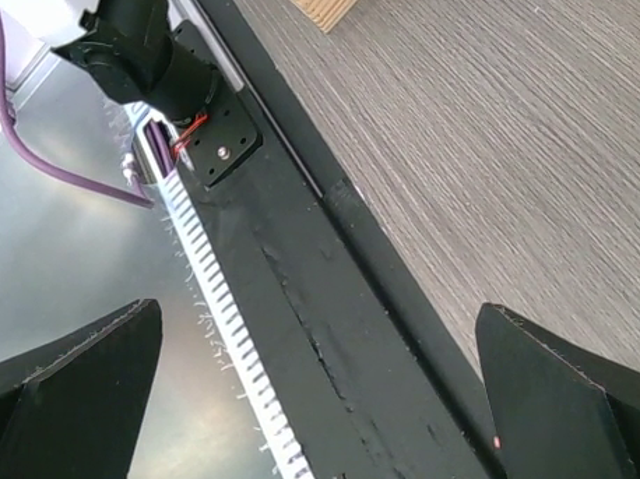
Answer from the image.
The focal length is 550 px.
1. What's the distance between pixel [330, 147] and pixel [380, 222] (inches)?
3.3 in
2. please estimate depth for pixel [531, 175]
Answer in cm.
34.3 cm
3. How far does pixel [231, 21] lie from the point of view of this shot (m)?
0.554 m
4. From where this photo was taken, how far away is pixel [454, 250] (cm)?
35.7 cm
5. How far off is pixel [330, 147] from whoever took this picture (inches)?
17.2 in
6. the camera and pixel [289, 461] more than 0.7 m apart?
no
